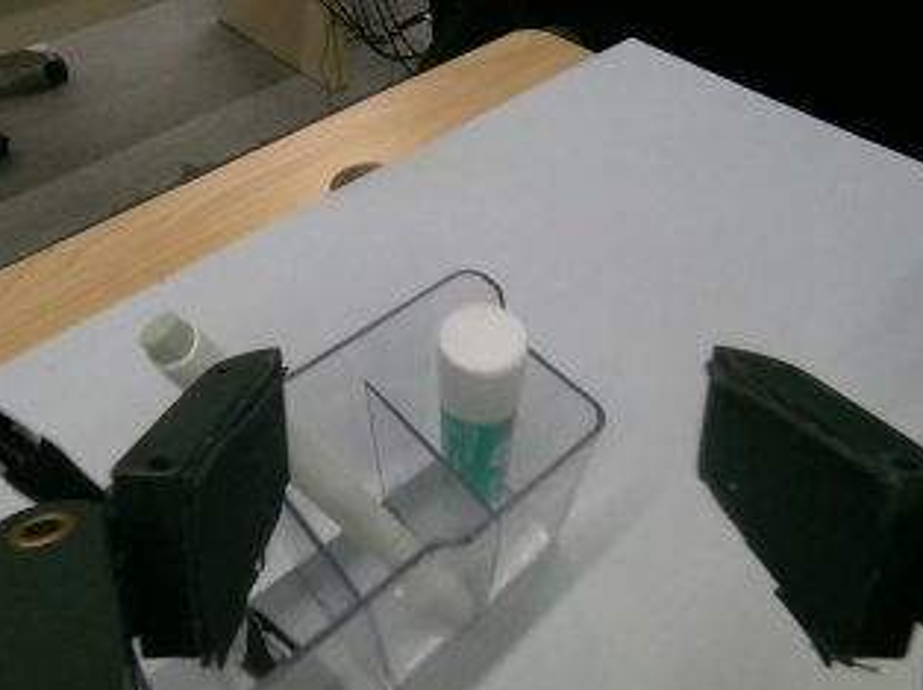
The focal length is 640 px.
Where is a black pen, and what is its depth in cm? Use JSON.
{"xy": [39, 471], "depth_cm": 12.4}
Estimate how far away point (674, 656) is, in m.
0.218
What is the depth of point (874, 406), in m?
0.281
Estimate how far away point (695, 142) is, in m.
0.408
